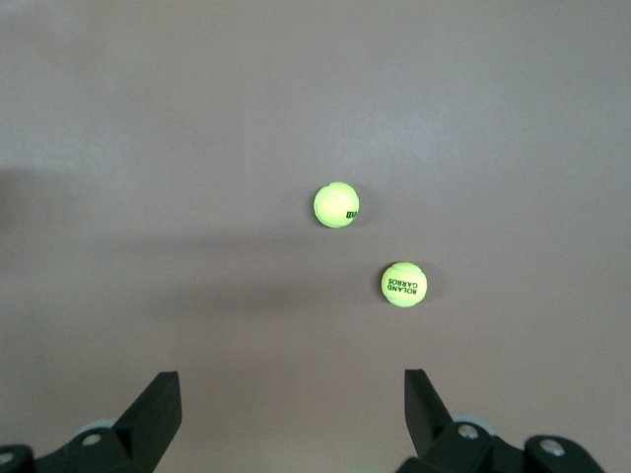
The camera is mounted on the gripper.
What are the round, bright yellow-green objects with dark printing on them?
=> Tennis balls
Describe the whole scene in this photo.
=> Two bright yellow-green tennis balls with dark printing rest on a plain, smooth grey surface. One is a little higher and further left than the other. Two black gripper fingers reach in from the bottom edge, and soft shadows and reflections fall across the surface.
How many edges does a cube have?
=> A cube has twelve edges.
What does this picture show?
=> It shows two yellow-green tennis balls on a smooth grey surface, with the black fingers of a gripper at the bottom.
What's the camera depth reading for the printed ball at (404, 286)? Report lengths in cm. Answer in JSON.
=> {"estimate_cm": 56.3}
